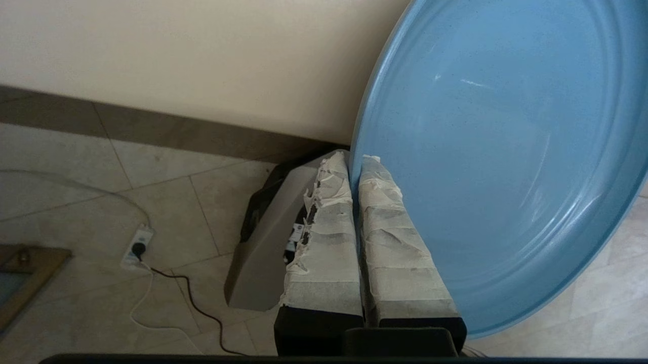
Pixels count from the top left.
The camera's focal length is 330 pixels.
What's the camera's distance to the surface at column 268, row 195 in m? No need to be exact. 0.9 metres
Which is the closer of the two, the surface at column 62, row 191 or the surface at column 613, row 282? the surface at column 62, row 191
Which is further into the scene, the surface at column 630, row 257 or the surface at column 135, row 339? the surface at column 630, row 257
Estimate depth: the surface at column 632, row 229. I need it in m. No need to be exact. 1.6 metres
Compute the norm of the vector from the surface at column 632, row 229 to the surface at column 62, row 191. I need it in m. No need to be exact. 2.4 metres
